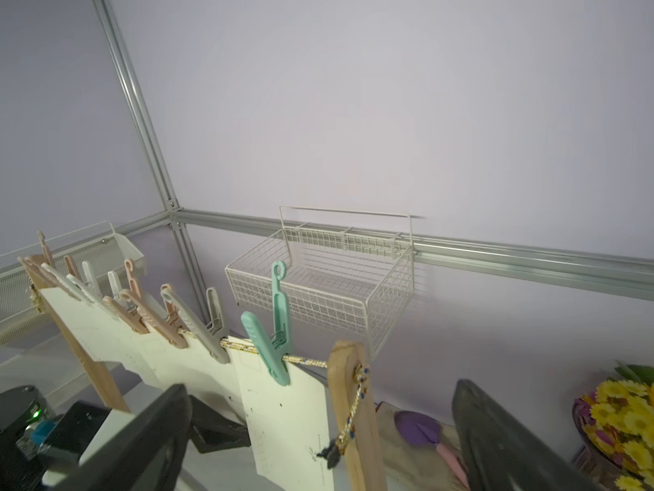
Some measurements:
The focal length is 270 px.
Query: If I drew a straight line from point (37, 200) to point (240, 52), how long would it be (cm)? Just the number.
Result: 56.5
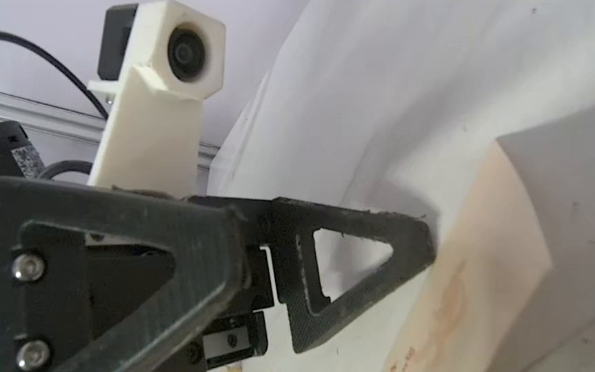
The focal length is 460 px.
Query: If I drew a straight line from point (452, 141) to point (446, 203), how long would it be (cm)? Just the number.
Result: 2.1
